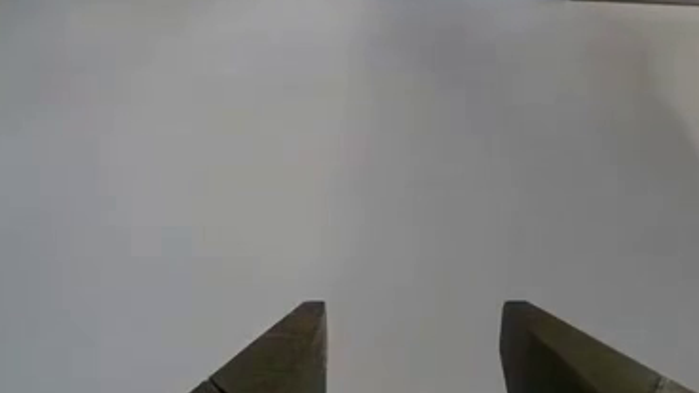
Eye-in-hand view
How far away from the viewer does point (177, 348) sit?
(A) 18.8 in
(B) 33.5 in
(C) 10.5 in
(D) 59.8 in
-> (C)
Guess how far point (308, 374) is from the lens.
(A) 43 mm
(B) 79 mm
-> (B)
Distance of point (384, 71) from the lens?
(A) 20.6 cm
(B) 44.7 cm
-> (B)
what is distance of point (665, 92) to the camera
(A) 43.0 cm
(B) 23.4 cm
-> (A)
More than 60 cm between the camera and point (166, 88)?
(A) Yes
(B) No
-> (B)
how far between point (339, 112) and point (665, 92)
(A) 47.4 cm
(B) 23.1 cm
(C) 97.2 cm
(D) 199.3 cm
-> (B)
